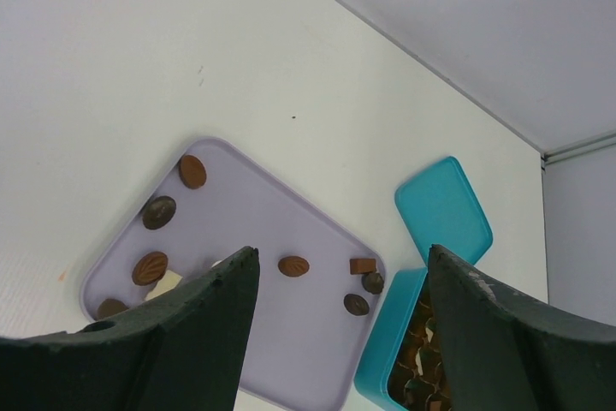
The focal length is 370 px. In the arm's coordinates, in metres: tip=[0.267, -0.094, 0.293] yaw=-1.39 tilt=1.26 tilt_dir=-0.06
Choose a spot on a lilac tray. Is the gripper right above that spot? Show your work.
Lilac tray: at (244, 210)
Spot straight below the gripper: (178, 295)
Offset right in the image ~ 0.060 m
Offset up in the image ~ 0.098 m
Image right, in the arm's axes = (cos(yaw), sin(yaw)) = (cos(-1.39), sin(-1.39)) = (0.180, -0.984)
Image up, in the arm's axes = (-sin(yaw), cos(yaw)) = (0.984, 0.180)
Move = offset right * image right + offset up * image up = 0.060 * (0.180, -0.984) + 0.098 * (0.984, 0.180) = (0.107, -0.041) m
New position = tip + move = (0.267, -0.094) + (0.107, -0.041) = (0.374, -0.135) m
Distance to move = sqrt(0.107**2 + (-0.041)**2) = 0.115 m
Lined up (within 0.02 m)? 0.115 >= 0.02, so no
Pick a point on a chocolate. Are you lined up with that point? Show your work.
Chocolate: at (158, 211)
Spot straight below the gripper: (178, 295)
Offset right in the image ~ -0.031 m
Offset up in the image ~ 0.076 m
Image right, in the arm's axes = (cos(yaw), sin(yaw)) = (cos(-1.39), sin(-1.39)) = (0.180, -0.984)
Image up, in the arm's axes = (-sin(yaw), cos(yaw)) = (0.984, 0.180)
Move = offset right * image right + offset up * image up = -0.031 * (0.180, -0.984) + 0.076 * (0.984, 0.180) = (0.069, 0.044) m
New position = tip + move = (0.267, -0.094) + (0.069, 0.044) = (0.336, -0.050) m
Distance to move = sqrt(0.069**2 + 0.044**2) = 0.082 m
Lined up (within 0.02 m)? 0.082 >= 0.02, so no
